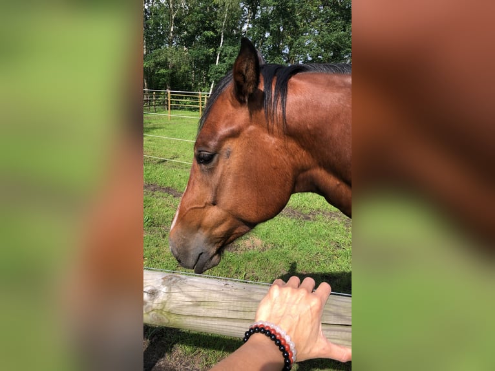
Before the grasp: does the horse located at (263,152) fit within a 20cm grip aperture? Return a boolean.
false
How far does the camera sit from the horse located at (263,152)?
Roughly 106.8cm from the viewpoint.
